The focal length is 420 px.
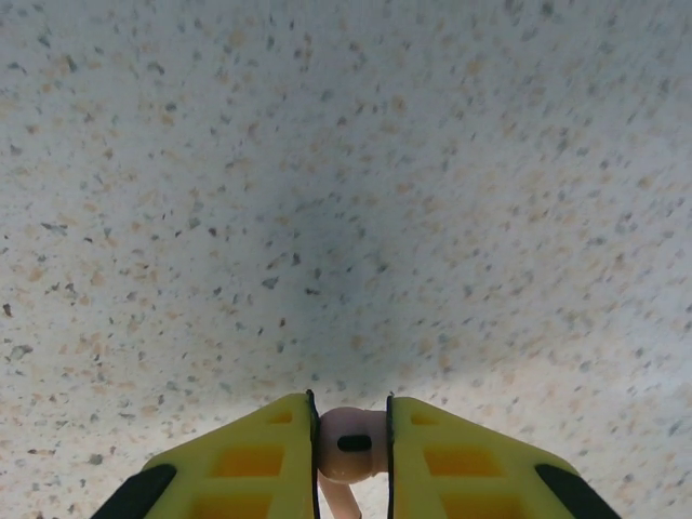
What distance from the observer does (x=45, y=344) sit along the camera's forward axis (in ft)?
0.379

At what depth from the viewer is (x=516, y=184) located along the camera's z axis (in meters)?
0.122

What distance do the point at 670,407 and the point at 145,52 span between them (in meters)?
0.186

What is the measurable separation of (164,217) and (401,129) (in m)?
0.070

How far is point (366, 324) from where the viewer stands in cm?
12.2

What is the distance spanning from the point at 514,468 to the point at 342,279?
0.228 ft

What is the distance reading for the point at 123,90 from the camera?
112 mm

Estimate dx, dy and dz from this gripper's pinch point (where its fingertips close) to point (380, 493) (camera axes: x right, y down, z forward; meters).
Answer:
(0.008, 0.034, 0.033)

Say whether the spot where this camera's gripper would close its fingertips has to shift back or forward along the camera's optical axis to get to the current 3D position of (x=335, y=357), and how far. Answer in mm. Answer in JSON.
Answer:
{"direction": "forward", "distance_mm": 29}

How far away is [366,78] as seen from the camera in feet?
0.384

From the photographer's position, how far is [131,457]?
119 mm

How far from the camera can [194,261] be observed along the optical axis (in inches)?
4.61

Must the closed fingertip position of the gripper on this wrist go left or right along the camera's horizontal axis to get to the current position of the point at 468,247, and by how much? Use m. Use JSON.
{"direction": "right", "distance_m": 0.034}

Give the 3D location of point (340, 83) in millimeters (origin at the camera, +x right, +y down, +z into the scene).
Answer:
(-2, -50, 117)

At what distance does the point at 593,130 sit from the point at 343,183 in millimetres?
75

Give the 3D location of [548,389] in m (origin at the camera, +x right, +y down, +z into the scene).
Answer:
(0.061, 0.038, 0.127)

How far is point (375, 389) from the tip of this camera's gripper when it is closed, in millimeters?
31

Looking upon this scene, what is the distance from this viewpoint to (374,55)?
0.383 ft

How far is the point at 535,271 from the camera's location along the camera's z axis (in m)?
0.124

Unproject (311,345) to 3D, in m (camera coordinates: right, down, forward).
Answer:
(-0.010, 0.023, 0.121)

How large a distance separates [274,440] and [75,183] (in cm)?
9.1

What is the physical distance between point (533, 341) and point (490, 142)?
0.197 ft
